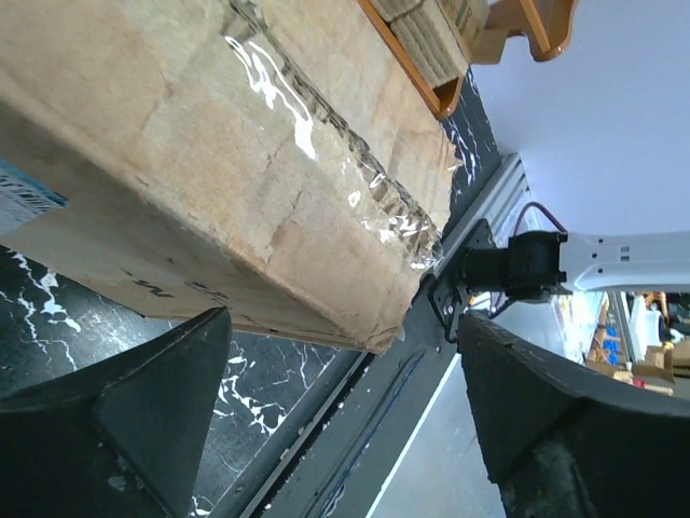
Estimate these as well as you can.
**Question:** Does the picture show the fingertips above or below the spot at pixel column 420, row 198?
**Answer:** Below.

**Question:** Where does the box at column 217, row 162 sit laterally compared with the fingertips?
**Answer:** Left 3.0 centimeters.

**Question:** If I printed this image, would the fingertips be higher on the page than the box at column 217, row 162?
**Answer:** No.

